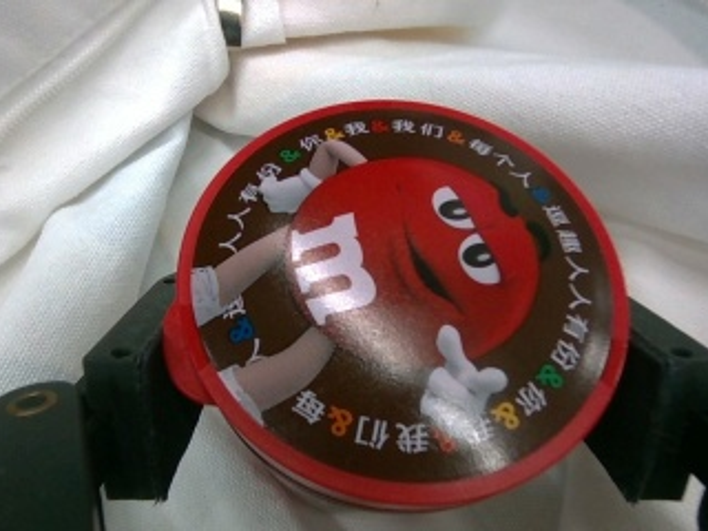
depth of pixel (x=401, y=290)
Give it in cm. Answer: 7 centimetres.
Quick one: depth of the round candy tub at (x=399, y=304)? Give it in cm. If it isn't there, say "absent". Answer: 7 centimetres.
How far does the camera sit from pixel (x=350, y=113)? Give it in cm. Answer: 8 centimetres.
